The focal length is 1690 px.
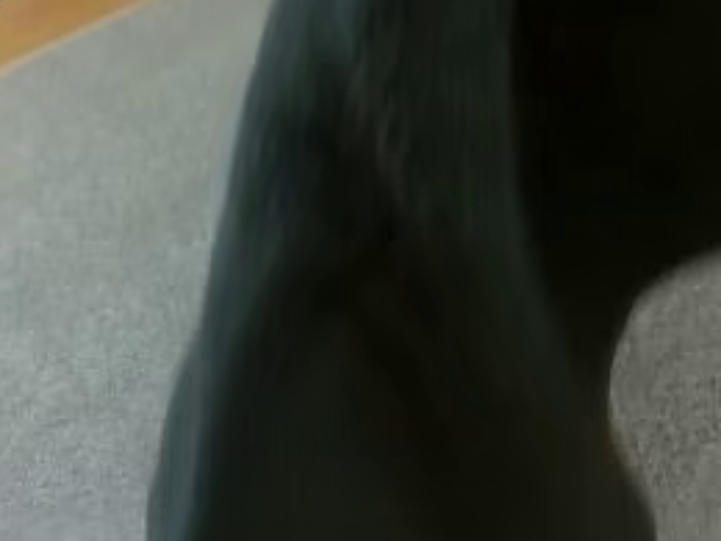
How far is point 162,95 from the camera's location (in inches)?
27.40

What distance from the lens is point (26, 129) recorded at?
687mm

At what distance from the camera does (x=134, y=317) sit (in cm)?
60.2

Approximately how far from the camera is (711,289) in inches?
22.94

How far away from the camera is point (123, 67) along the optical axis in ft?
2.33

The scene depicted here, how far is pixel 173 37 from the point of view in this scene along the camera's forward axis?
725 mm

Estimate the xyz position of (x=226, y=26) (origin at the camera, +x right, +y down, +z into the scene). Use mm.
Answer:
(-56, -102, 727)

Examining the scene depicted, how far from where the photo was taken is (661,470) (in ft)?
1.73

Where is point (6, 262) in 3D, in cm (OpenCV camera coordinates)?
(-13.0, -0.3, 62.9)

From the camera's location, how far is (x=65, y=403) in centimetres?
57.4

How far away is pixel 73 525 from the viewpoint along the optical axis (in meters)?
0.53

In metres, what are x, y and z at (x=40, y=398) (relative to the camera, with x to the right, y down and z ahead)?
(-0.108, 0.043, 0.576)
